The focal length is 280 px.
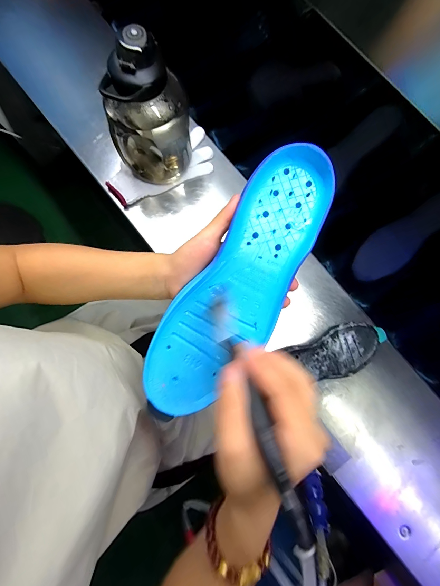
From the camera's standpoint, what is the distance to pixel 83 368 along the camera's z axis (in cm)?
24.5

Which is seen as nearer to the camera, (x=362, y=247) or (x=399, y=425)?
(x=399, y=425)

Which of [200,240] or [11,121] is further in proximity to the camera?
[11,121]

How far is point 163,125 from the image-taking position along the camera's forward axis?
40.8 centimetres

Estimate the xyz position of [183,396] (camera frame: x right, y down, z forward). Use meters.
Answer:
(-0.036, 0.101, 0.270)

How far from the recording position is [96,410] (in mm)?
235

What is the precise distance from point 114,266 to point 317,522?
0.392 meters

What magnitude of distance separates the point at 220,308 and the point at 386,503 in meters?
0.485

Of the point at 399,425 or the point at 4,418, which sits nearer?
the point at 4,418

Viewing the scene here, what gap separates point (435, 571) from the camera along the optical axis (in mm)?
461

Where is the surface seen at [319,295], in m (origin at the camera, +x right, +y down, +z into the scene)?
(0.190, 0.004, 0.525)

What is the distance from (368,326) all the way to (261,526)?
402mm

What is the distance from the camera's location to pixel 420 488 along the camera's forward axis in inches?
18.97

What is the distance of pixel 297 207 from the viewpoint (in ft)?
0.902

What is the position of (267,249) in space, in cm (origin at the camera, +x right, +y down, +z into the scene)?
(4.7, -4.3, 27.5)

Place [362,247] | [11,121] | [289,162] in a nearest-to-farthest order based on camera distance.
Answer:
[289,162], [362,247], [11,121]

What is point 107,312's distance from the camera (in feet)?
1.473

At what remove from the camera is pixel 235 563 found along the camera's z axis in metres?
0.200

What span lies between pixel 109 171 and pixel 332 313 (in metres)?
0.515

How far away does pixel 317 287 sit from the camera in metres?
0.528

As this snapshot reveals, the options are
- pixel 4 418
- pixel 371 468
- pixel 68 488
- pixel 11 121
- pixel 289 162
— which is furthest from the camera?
pixel 11 121

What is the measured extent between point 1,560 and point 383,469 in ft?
1.788

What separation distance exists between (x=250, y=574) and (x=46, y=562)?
0.135 meters
